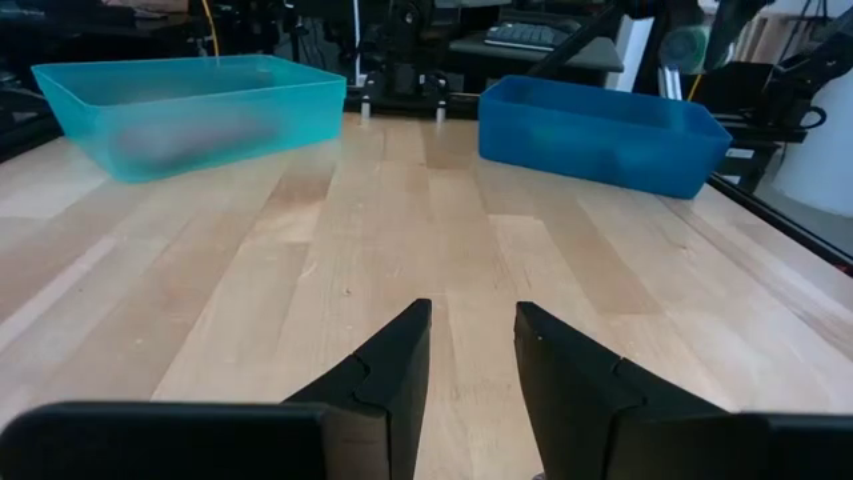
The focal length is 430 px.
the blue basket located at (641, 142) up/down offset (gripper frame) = 0.5 cm up
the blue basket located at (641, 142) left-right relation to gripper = right
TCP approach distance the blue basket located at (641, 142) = 34.7 cm
